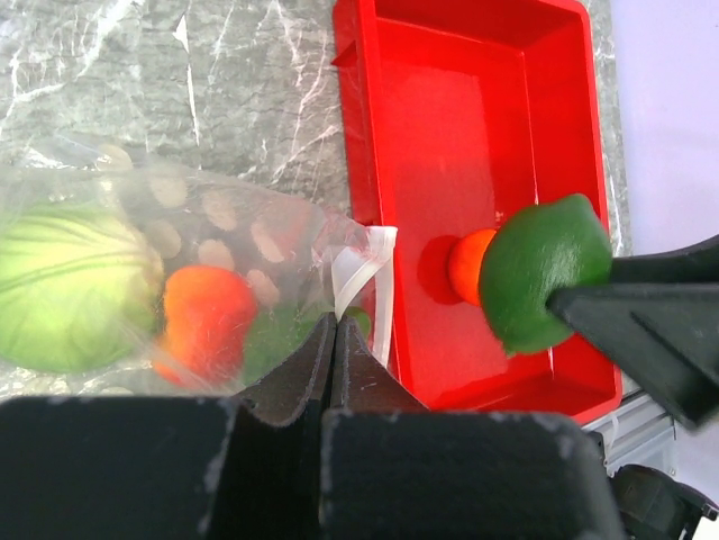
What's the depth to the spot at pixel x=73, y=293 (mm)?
248 mm
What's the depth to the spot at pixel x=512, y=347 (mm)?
231 mm
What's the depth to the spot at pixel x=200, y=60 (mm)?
340 mm
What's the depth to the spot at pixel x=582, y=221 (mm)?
219 mm
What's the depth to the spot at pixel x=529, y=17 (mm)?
453 mm
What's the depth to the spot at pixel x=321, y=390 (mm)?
85 mm
